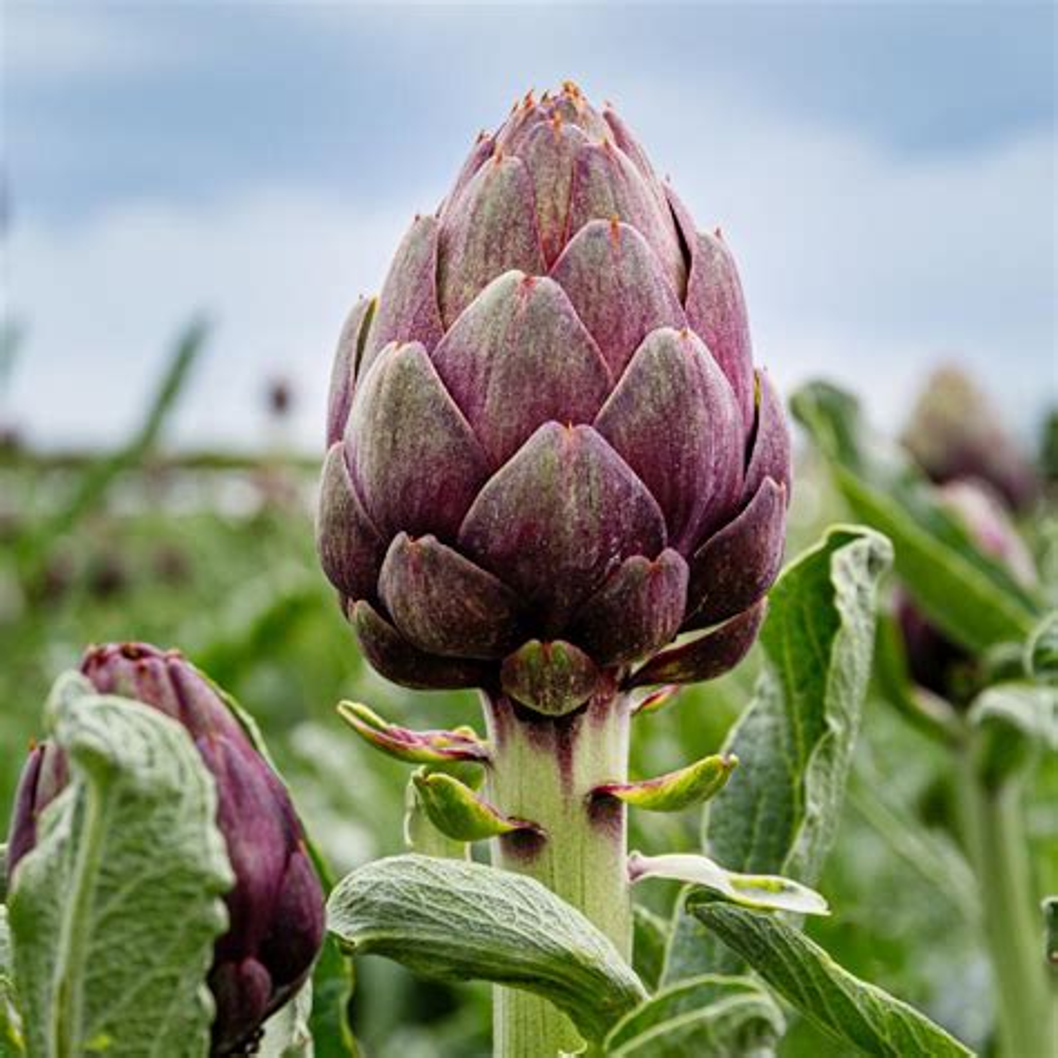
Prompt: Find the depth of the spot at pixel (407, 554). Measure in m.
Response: The spot at pixel (407, 554) sits about 0.51 m away.

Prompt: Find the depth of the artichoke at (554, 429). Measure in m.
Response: The artichoke at (554, 429) sits about 0.50 m away.

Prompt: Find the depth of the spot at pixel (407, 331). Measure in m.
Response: The spot at pixel (407, 331) sits about 0.52 m away.

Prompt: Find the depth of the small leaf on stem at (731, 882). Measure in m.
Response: The small leaf on stem at (731, 882) sits about 0.52 m away.

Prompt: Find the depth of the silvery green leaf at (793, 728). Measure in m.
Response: The silvery green leaf at (793, 728) sits about 0.61 m away.

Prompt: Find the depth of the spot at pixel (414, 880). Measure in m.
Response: The spot at pixel (414, 880) sits about 0.51 m away.

